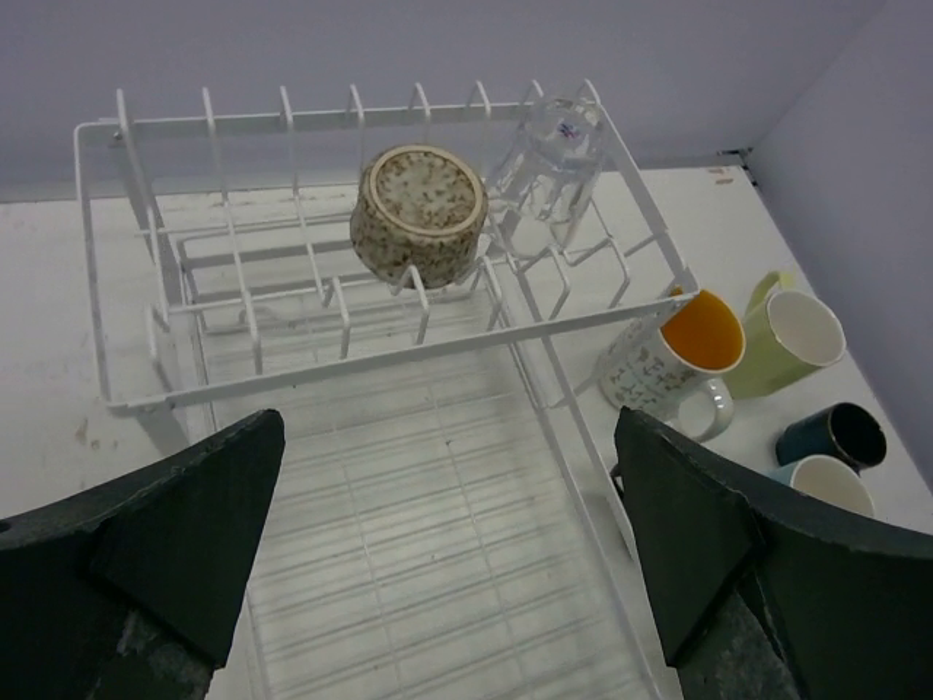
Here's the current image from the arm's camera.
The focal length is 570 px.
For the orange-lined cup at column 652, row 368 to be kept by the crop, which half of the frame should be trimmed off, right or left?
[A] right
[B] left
B
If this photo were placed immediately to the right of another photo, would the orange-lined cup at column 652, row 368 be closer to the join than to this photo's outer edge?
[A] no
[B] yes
A
